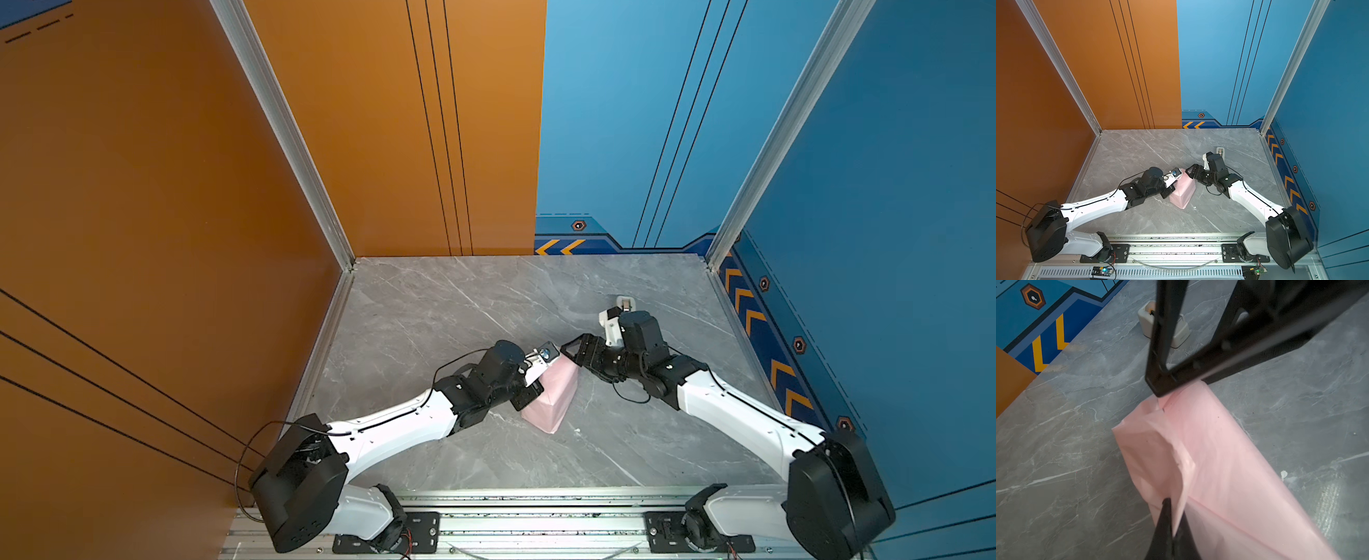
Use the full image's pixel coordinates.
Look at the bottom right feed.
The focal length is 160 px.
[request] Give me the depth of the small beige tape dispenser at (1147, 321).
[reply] 33.4 cm.
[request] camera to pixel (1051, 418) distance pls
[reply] 32.6 cm.
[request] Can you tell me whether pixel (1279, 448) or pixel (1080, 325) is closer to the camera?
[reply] Pixel (1279, 448).
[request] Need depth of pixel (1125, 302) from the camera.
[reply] 46.1 cm.
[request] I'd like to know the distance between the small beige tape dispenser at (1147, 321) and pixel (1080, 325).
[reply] 26.9 cm.
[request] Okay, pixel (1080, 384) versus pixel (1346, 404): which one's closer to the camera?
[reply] Pixel (1346, 404).
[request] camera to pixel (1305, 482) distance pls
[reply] 20.6 cm.
